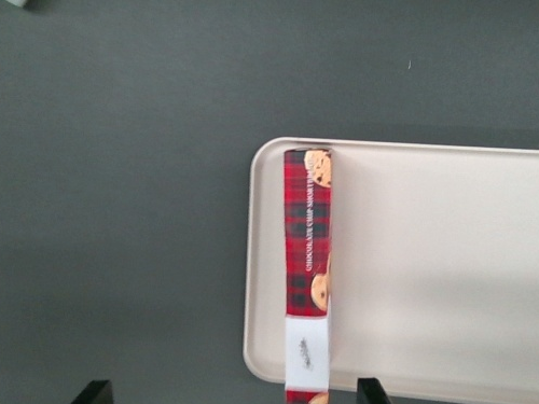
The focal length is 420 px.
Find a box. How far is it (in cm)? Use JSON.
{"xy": [307, 276], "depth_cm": 36.5}
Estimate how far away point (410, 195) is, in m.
0.394
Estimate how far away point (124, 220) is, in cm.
43.6
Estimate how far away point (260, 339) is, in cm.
44.0
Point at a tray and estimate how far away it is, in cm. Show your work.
Position in the image: (475, 274)
Edges: (421, 398), (434, 146)
Apparent size = sqrt((434 - 421)^2 + (398 - 146)^2) = 252 px
Physical size ≈ 25.3 cm
Depth = focal length * physical size / apparent size = 420 * 25.3 / 252 = 42.2 cm
